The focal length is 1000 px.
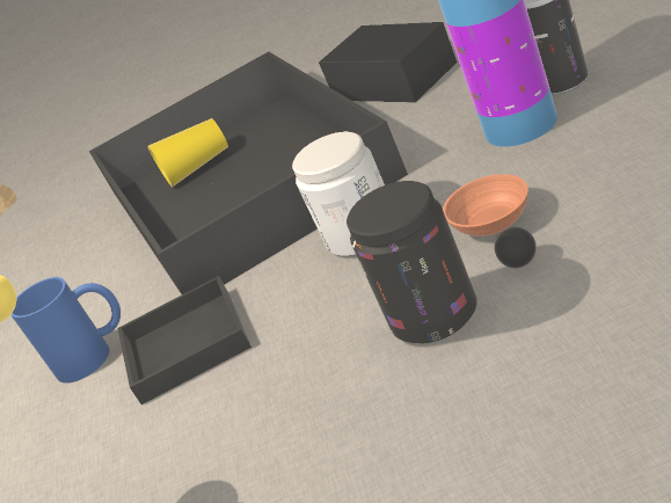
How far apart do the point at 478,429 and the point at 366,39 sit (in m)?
0.75

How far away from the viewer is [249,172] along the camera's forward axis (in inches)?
53.47

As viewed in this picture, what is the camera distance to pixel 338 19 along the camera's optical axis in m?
1.72

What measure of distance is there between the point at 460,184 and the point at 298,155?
0.621ft

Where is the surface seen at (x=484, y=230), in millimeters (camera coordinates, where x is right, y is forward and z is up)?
(149, 999, 21)

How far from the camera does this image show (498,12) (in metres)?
1.07

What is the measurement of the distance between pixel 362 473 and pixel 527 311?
218 mm

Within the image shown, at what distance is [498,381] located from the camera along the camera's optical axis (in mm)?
847

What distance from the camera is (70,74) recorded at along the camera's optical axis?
2052mm

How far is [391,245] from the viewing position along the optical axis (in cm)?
86.3

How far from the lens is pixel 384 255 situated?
86.6cm

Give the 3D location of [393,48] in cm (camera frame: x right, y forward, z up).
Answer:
(7.8, 135.4, 27.3)

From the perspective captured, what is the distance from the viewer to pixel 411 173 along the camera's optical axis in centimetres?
119.3

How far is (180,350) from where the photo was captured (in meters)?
1.07

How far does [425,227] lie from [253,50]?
973 millimetres

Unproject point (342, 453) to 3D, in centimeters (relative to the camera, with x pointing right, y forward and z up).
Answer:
(0.6, 84.9, -17.2)
